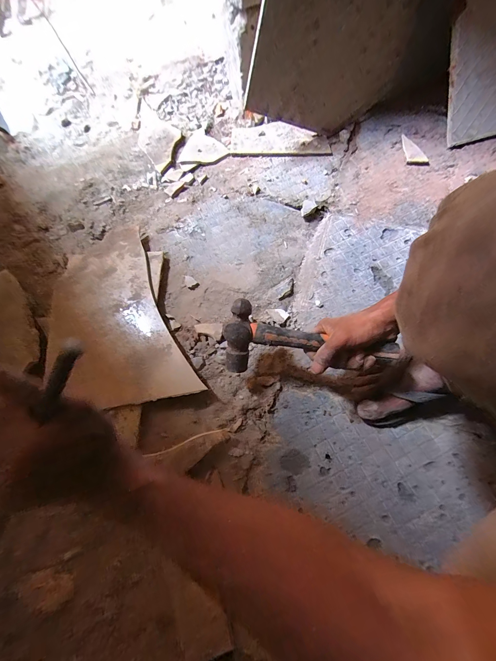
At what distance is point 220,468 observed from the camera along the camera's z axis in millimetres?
458

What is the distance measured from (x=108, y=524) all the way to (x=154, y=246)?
53.2 cm

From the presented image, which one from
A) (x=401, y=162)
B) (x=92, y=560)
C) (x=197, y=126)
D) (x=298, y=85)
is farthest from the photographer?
(x=197, y=126)

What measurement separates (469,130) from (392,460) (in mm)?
784

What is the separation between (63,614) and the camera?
0.397 meters

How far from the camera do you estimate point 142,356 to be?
19.69 inches

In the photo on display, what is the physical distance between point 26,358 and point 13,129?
88.4 cm

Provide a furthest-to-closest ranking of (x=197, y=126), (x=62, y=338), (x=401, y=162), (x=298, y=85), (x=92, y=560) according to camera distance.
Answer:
(x=197, y=126) → (x=401, y=162) → (x=298, y=85) → (x=62, y=338) → (x=92, y=560)

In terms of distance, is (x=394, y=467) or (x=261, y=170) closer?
(x=394, y=467)

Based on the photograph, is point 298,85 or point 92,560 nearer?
point 92,560

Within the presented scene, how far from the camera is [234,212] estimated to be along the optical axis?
649 mm

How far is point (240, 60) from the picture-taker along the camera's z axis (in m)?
0.634

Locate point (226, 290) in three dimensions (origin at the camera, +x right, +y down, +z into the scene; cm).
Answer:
(-4.5, -8.4, 58.0)

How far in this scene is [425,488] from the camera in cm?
43.8

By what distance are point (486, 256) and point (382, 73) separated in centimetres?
84.4

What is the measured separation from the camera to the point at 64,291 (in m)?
0.571

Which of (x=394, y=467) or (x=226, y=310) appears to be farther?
(x=226, y=310)

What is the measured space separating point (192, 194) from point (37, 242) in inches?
14.97

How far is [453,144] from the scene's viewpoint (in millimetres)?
670

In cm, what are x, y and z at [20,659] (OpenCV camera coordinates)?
(-31.3, 45.3, 37.8)

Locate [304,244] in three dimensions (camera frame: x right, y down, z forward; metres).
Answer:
(0.127, -0.193, 0.614)

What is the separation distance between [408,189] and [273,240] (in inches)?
13.52

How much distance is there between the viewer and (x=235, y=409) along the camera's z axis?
49.0 cm
